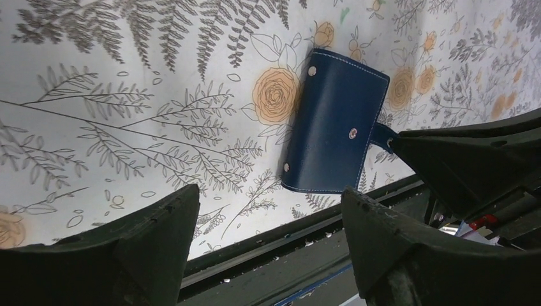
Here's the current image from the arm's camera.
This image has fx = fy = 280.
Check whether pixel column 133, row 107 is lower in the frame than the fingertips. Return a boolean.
false
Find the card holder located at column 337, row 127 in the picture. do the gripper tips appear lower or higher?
lower
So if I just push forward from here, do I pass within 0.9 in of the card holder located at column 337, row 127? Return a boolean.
false
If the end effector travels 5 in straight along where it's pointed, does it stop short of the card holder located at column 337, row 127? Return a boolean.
false
